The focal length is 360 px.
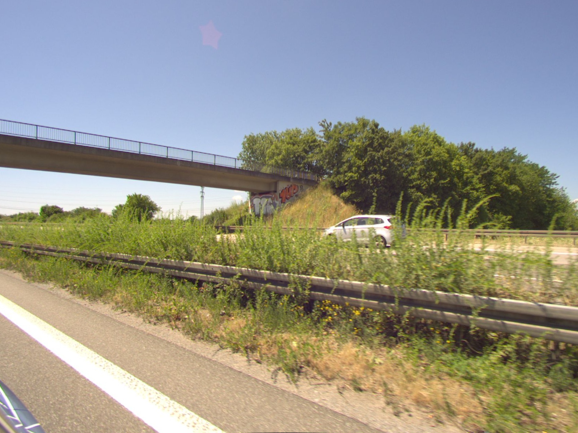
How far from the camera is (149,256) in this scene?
26.5ft

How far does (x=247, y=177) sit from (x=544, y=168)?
6332 centimetres

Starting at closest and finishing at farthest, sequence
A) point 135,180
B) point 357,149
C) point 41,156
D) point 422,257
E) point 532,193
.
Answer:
1. point 422,257
2. point 41,156
3. point 135,180
4. point 357,149
5. point 532,193

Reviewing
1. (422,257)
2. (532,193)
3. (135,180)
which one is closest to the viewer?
(422,257)

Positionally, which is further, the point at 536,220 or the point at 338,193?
the point at 536,220

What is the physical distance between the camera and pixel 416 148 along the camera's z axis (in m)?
43.1

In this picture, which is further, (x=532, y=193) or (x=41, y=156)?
(x=532, y=193)

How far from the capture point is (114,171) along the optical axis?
30969 mm

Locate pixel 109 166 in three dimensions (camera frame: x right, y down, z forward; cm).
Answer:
(-1528, -415, 3065)

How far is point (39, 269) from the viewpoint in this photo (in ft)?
34.2

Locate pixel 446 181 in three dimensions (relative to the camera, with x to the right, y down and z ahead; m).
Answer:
(17.83, -3.83, 40.78)

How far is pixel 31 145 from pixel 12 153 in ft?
7.38

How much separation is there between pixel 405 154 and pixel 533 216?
138 ft

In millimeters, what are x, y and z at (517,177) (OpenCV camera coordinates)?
(40176, -6604, 63197)

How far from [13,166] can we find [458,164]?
4558 cm

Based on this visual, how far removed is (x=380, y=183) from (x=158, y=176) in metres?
22.1

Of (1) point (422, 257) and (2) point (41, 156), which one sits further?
(2) point (41, 156)

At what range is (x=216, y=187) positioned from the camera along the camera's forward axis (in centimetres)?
3786

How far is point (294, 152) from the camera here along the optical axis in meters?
54.3

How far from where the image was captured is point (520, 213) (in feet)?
216

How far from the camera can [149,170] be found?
32.9m

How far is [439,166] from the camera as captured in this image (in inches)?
1647

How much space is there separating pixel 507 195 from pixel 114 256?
64.2 meters
